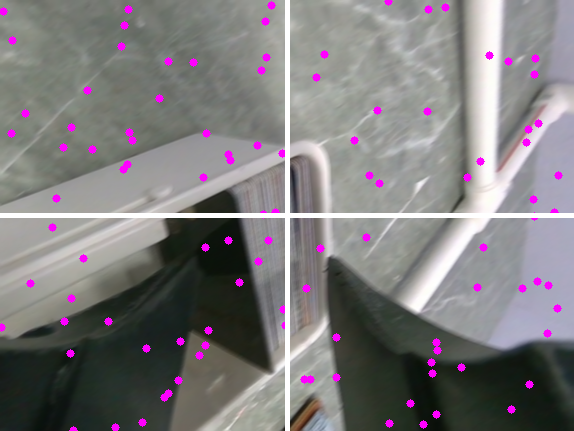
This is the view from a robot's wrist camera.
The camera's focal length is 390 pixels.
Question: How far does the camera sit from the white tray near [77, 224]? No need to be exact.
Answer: 10 cm

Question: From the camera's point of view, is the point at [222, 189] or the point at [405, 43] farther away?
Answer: the point at [405, 43]

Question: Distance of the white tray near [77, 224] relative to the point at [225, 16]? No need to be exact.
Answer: 11 cm

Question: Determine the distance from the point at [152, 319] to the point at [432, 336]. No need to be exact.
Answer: 6 cm

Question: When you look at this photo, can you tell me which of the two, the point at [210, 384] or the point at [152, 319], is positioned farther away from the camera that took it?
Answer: the point at [210, 384]

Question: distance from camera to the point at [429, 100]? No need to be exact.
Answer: 30 cm

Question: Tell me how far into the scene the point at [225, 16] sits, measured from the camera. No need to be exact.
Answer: 16 cm

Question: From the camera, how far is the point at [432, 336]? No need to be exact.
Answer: 8 cm

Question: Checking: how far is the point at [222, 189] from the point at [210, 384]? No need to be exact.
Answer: 9 cm

